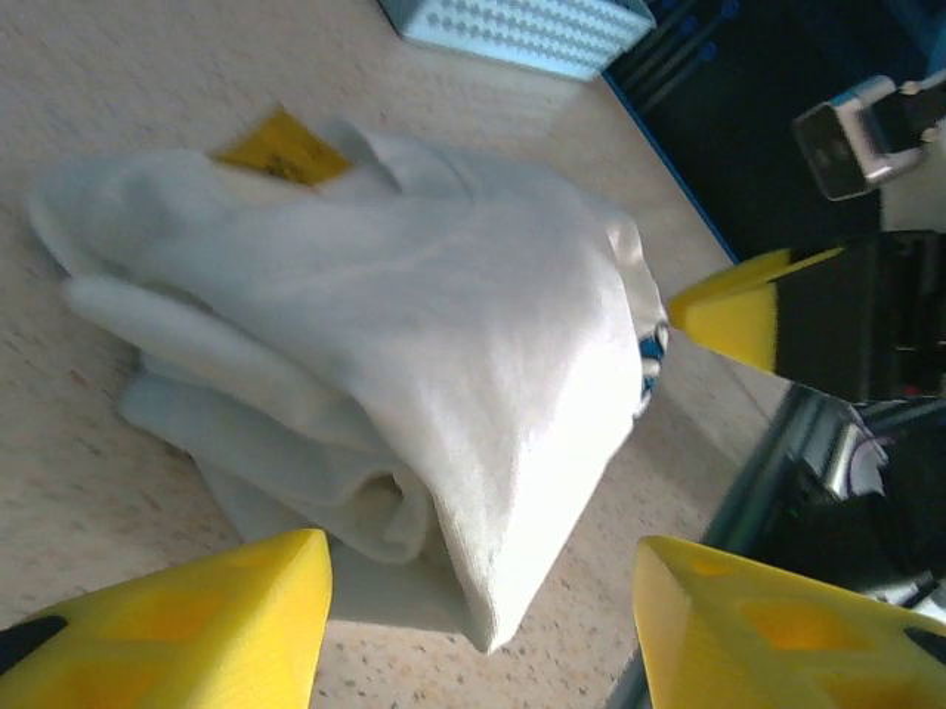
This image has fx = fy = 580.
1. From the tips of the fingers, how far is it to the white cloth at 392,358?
My estimate: 0.057m.
